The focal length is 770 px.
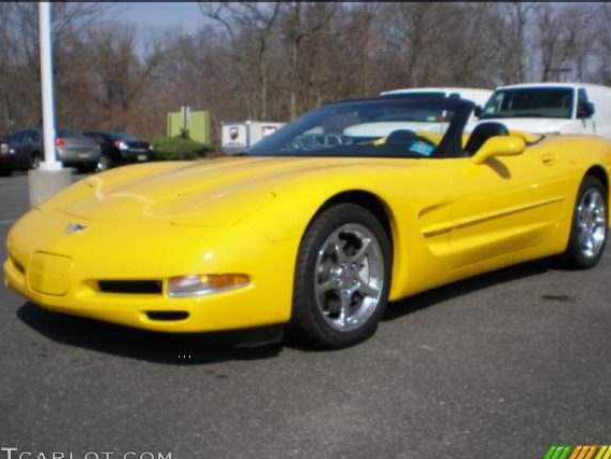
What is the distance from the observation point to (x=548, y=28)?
33.5m

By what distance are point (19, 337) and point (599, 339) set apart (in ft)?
9.04

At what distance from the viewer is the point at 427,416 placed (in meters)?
2.69

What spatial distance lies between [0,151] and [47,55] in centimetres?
1017

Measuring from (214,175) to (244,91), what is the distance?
79.2ft

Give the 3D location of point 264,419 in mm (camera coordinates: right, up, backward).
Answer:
(-144, -662, -2672)

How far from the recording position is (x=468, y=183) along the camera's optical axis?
4.13m

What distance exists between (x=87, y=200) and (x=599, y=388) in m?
2.51

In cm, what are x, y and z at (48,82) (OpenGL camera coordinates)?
(-315, 180, -946)

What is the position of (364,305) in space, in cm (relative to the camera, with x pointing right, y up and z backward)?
(28, -36, -360)

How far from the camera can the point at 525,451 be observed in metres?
2.42

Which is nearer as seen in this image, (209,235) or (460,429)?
(460,429)

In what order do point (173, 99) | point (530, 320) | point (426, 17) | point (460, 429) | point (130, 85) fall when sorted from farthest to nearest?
1. point (130, 85)
2. point (173, 99)
3. point (426, 17)
4. point (530, 320)
5. point (460, 429)

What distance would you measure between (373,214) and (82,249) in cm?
135

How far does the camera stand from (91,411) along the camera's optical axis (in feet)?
9.03

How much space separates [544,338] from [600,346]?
9.9 inches

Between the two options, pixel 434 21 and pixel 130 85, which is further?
pixel 130 85

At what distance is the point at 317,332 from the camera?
3318 millimetres

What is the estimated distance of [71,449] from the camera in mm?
2433

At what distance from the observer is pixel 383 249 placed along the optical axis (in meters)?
3.63

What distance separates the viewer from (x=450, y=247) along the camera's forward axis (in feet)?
13.0

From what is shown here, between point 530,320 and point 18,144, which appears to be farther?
point 18,144

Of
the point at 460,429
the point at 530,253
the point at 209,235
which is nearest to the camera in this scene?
the point at 460,429
